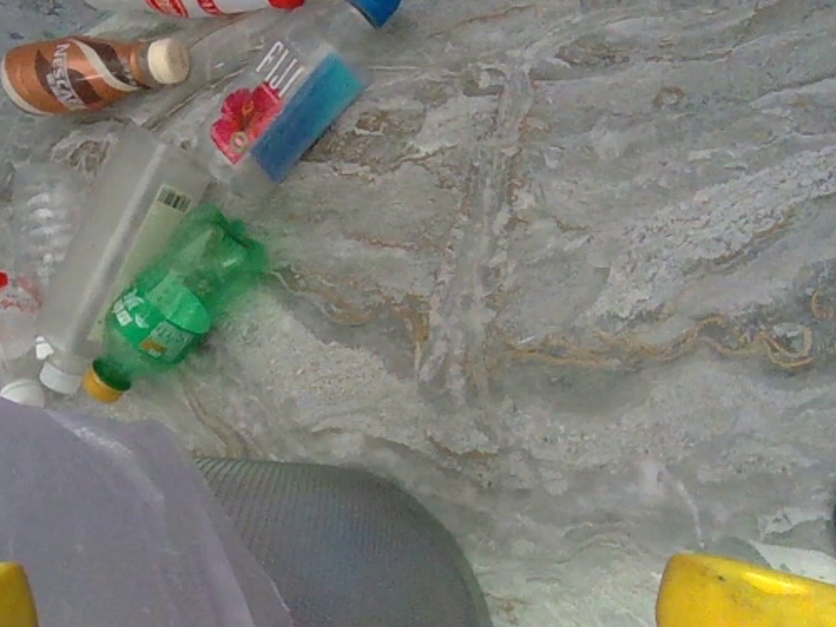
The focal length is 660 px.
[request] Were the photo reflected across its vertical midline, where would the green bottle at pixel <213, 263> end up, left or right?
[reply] Right
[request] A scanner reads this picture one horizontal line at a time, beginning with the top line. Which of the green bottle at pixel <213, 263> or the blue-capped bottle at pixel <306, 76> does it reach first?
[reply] The blue-capped bottle
